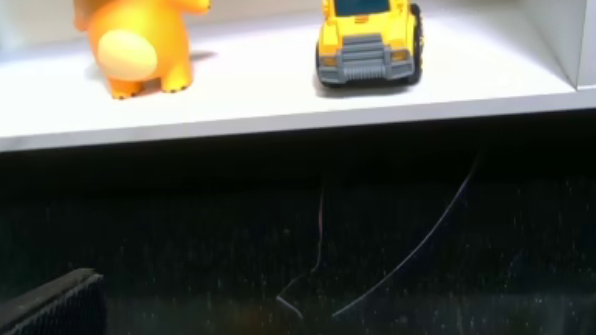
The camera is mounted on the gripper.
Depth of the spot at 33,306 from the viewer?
8.6 cm.
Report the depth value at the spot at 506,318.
26.3 cm.
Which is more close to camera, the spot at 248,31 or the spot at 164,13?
The spot at 164,13.
